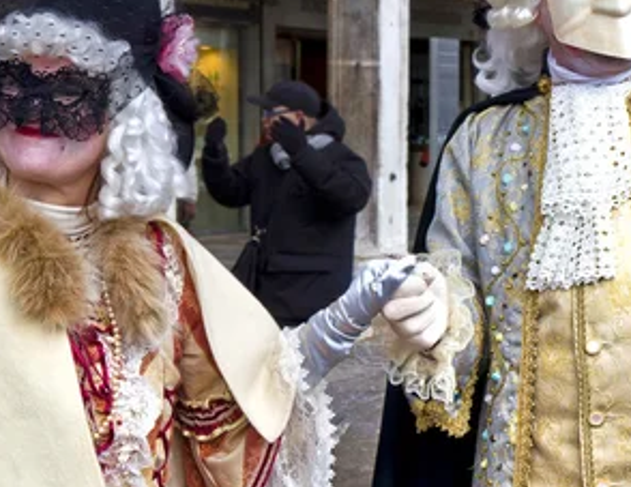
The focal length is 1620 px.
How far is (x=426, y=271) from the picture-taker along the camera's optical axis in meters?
2.60

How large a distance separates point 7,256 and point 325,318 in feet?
1.82

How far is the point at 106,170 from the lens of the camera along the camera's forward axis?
2555mm

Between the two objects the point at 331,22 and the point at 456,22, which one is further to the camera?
the point at 456,22

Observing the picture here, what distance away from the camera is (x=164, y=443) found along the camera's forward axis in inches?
103

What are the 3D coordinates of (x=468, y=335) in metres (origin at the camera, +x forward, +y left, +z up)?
(2.66, -0.25, -0.15)

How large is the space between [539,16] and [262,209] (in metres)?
4.50

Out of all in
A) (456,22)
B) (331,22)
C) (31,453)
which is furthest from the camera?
(456,22)

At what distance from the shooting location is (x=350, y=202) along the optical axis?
7.07 metres

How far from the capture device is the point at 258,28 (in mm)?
17431

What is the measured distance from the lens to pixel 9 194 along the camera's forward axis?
2525 mm

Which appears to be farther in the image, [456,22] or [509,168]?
[456,22]

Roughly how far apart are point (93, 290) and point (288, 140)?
14.8 ft

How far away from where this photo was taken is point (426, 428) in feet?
9.29

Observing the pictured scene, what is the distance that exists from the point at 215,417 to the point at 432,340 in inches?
16.4

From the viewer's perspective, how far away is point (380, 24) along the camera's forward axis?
11.3 metres

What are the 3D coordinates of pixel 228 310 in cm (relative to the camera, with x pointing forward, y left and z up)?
(271, 15, -11)

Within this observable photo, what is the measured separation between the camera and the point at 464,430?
9.07ft

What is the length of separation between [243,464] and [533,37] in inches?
35.4

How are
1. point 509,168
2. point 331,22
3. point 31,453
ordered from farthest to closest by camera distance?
point 331,22 → point 509,168 → point 31,453

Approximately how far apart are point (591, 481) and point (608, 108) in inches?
24.8

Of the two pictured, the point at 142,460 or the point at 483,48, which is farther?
the point at 483,48

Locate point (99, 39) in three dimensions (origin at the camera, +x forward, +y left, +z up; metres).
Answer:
(2.54, 0.34, 0.32)
